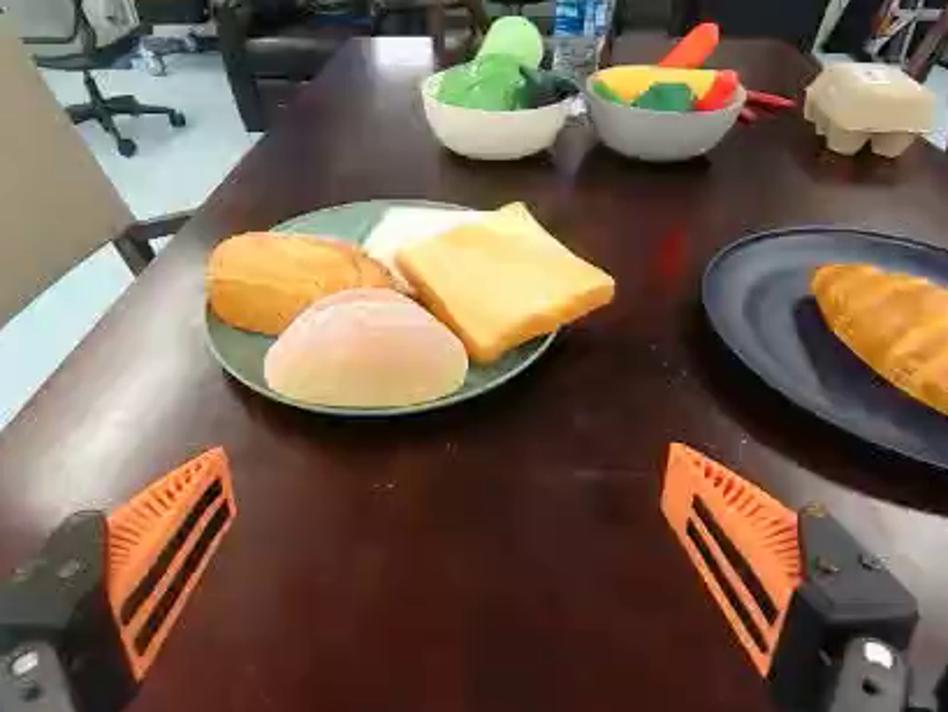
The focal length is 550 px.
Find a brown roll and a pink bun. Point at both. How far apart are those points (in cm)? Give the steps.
Brown roll: at (293, 274), depth ≈ 34.8 cm
Pink bun: at (365, 349), depth ≈ 28.9 cm
Difference in the image plane ≈ 7.2 cm
Depth difference = 34.8 − 28.9 = 5.9 cm
Total distance = √(difference in the image plane² + depth difference²) = √(7.2² + 5.9²) = 9.3 cm
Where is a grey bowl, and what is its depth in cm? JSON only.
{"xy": [659, 135], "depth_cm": 56.1}
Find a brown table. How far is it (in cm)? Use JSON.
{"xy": [450, 680], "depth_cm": 22.1}
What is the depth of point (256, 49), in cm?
233.6
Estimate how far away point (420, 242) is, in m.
0.400
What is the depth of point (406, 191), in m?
0.556
